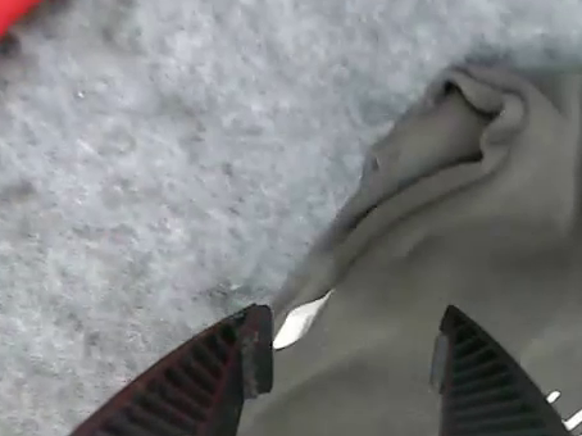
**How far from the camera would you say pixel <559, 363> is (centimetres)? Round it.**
16 cm

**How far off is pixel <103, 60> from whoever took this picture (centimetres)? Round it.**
15 cm

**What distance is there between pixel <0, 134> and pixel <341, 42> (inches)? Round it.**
4 in

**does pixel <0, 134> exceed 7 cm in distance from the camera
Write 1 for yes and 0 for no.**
1

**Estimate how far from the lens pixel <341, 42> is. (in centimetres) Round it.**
14 cm

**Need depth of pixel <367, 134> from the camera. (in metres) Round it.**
0.15 m

